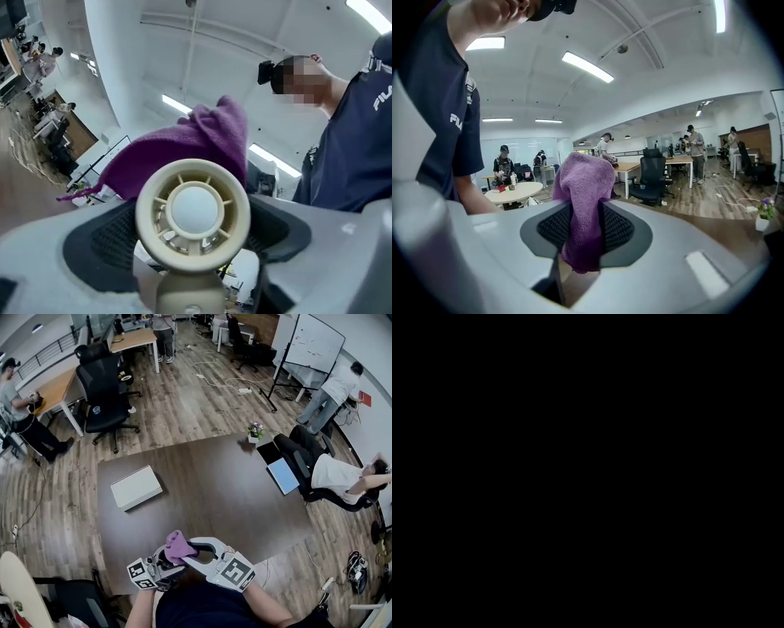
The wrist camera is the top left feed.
which one closer to camera, the surface at (x=110, y=78) or the surface at (x=281, y=179)?
(a) the surface at (x=281, y=179)
(b) the surface at (x=110, y=78)
(b)
Work out whether the small cream fan at (x=192, y=213) or the surface at (x=121, y=87) is the more distant one.
(a) the surface at (x=121, y=87)
(b) the small cream fan at (x=192, y=213)
(a)
What's the distance to the surface at (x=192, y=73) from the camera position?
(a) 4.5 meters
(b) 0.7 meters
(c) 1.3 meters
(d) 2.4 meters
(d)
Give me the direct distance from the small cream fan at (x=192, y=213) to the surface at (x=110, y=78).
(a) 0.8 meters
(b) 1.7 meters
(c) 6.7 meters
(d) 3.3 meters
(d)
what's the real distance the surface at (x=281, y=179) to the surface at (x=137, y=30)
(a) 8.3 meters
(b) 5.2 meters
(b)
Estimate the camera's range to the surface at (x=137, y=30).
(a) 1.2 meters
(b) 0.8 meters
(c) 2.9 meters
(d) 1.9 meters
(d)
I'm wondering how far the surface at (x=186, y=211) is from the surface at (x=172, y=20).
(a) 1.9 meters
(b) 1.2 meters
(c) 0.8 meters
(d) 3.1 meters
(d)
